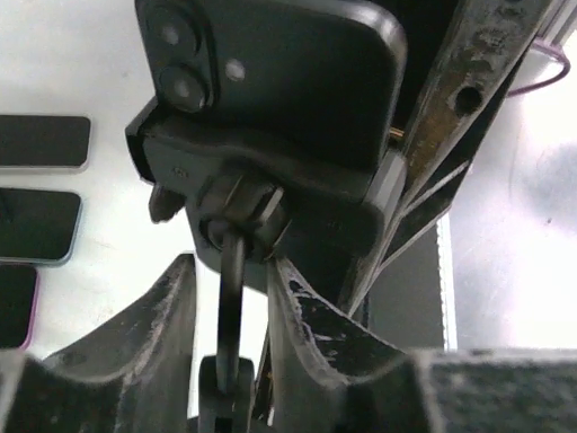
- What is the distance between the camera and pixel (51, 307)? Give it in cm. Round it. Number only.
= 34
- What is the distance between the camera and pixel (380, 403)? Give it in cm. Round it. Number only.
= 4
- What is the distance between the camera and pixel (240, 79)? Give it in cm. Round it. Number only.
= 13
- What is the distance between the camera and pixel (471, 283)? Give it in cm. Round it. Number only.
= 42
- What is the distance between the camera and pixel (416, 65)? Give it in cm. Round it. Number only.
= 18
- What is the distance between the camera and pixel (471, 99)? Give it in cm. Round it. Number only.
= 16
